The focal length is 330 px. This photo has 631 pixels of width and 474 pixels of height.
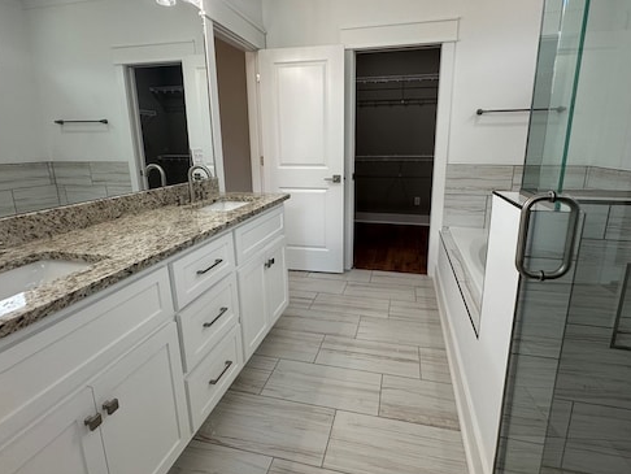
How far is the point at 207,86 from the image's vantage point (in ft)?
6.90

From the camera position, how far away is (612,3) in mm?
1309

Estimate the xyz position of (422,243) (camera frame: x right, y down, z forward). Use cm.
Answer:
(133, 6, 404)

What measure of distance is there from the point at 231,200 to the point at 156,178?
0.50 metres

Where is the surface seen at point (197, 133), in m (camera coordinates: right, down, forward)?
(-0.75, -0.67, 2.09)

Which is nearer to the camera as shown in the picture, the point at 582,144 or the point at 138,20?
the point at 582,144

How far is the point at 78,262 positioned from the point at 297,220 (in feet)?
6.81

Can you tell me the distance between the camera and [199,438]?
1.49 meters

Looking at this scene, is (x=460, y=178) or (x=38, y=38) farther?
(x=460, y=178)

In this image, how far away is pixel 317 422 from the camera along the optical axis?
1.54 metres

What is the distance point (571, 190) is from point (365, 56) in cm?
390

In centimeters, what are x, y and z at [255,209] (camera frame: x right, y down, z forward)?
(-31, -15, 170)

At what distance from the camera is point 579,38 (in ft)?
3.22

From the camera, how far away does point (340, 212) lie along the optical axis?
293 cm

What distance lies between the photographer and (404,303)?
2.57 m

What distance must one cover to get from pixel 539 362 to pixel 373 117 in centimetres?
408

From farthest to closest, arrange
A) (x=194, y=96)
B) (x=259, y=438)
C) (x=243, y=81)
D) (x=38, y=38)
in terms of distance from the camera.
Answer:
(x=243, y=81), (x=194, y=96), (x=259, y=438), (x=38, y=38)

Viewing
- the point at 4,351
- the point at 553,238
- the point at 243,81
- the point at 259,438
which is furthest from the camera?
the point at 243,81

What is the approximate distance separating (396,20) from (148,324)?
2.76 m

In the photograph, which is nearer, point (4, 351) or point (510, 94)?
point (4, 351)

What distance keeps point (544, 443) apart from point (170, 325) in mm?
1317

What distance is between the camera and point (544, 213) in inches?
37.7

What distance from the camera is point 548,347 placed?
1.05 meters
